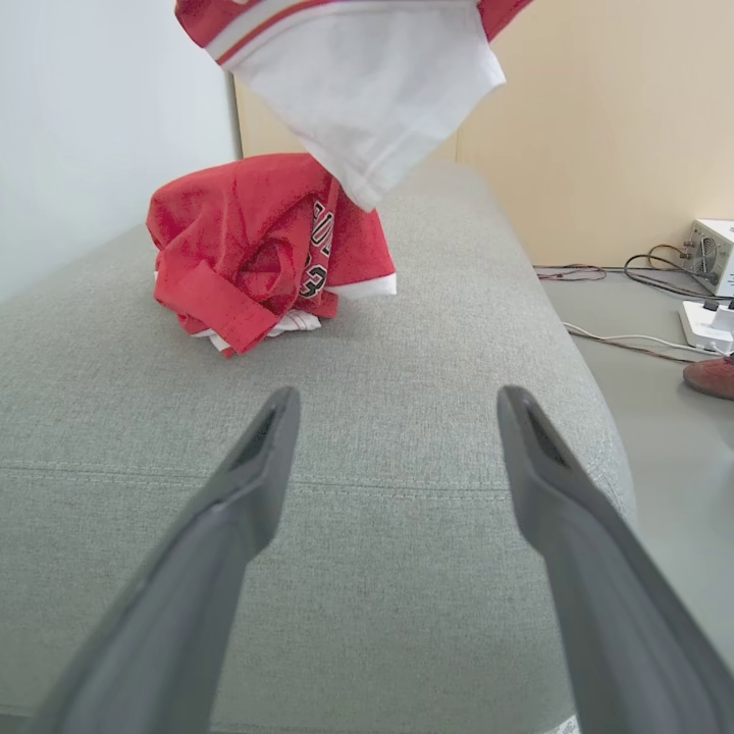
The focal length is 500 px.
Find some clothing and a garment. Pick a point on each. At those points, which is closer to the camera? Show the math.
Clothing: pixel (371, 72), depth ≈ 23.6 cm
Garment: pixel (271, 248), depth ≈ 30.9 cm
Comparison: 23.6 < 30.9
Closer: clothing
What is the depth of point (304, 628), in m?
0.286
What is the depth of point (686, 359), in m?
1.019
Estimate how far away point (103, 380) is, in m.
0.316
